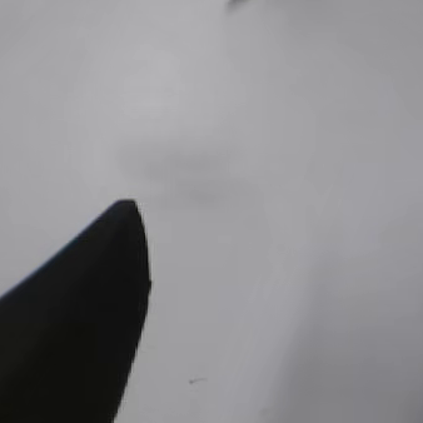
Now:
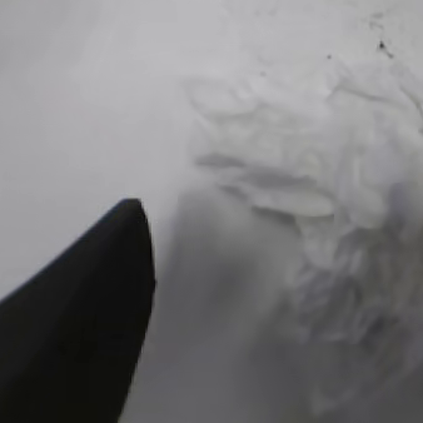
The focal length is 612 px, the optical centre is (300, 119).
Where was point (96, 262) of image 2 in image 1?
on the gripper
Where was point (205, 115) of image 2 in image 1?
out of view
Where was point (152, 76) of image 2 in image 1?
out of view
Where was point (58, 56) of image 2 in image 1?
out of view
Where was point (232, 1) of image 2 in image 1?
out of view
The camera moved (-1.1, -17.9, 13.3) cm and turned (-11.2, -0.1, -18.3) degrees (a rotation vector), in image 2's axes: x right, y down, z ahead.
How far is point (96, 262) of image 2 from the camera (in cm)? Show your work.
In image 1: it moves with the camera, so can't triangulate
Estimated depth ≈ 9.2 cm
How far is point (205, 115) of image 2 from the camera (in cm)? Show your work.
In image 1: out of view, so can't triangulate
Estimated depth ≈ 14.3 cm
